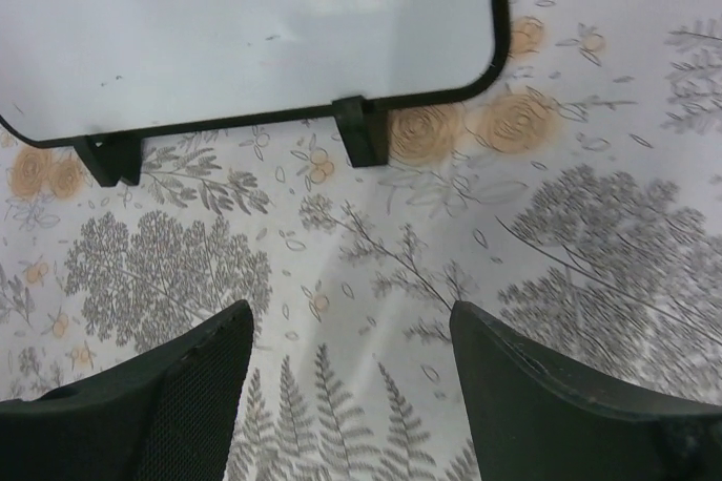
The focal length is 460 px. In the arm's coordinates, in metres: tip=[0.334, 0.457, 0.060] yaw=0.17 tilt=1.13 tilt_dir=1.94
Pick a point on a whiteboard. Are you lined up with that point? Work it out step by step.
Whiteboard: at (83, 67)
Spot straight below the gripper: (399, 322)
Offset right in the picture ≈ -0.137 m
Offset up in the picture ≈ 0.123 m
Picture right, in the arm's axes = (cos(yaw), sin(yaw)) = (cos(0.17), sin(0.17)) = (0.986, 0.169)
Picture up, in the arm's axes = (-sin(yaw), cos(yaw)) = (-0.169, 0.986)
Move = offset right × picture right + offset up × picture up = -0.137 × (0.986, 0.169) + 0.123 × (-0.169, 0.986) = (-0.156, 0.098) m
New position = tip + move = (0.334, 0.457) + (-0.156, 0.098) = (0.178, 0.555) m
Distance to move = √((-0.156)² + 0.098²) = 0.184 m
Lined up (within 0.02 m)? 0.184 ≥ 0.02, so no
